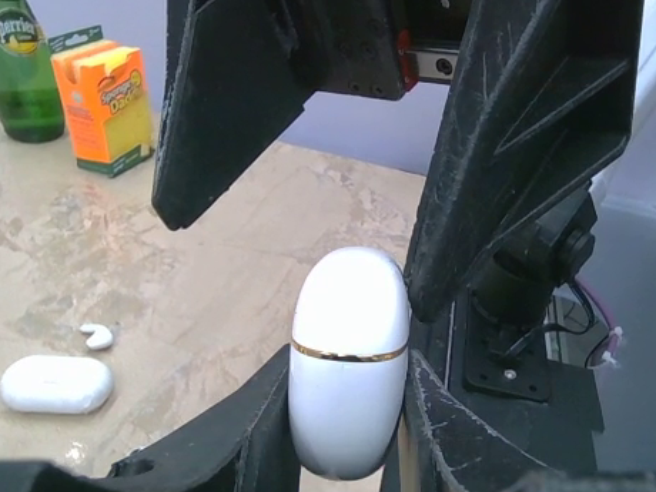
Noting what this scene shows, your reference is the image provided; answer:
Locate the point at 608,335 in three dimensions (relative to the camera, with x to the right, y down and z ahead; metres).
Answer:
(0.256, 0.082, 0.482)

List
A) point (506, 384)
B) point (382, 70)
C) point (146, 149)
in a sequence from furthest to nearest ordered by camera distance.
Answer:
point (146, 149)
point (506, 384)
point (382, 70)

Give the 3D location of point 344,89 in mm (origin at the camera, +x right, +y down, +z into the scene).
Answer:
(6, -55, 200)

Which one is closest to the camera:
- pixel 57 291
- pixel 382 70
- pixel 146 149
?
pixel 382 70

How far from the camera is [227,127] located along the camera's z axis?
180mm

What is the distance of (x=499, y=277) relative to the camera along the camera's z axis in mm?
453

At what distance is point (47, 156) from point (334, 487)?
0.48m

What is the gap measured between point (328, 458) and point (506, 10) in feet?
0.30

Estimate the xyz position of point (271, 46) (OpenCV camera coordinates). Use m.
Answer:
(-0.018, -0.065, 0.185)

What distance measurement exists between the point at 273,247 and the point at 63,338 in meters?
0.20

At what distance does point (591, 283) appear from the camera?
551 mm

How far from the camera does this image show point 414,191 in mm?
672

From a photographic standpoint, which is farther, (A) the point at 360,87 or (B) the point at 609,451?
(B) the point at 609,451

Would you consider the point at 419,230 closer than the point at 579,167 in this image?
Yes

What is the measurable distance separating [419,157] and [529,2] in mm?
645

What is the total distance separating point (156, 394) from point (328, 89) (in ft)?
0.92

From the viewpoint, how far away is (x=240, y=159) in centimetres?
18.8

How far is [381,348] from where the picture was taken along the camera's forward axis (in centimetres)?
9.8

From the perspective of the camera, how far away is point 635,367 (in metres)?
0.46

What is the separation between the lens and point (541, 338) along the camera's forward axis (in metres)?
0.47

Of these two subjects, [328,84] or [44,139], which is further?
[44,139]

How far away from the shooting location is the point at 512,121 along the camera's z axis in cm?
12.0

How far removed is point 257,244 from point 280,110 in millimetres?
362
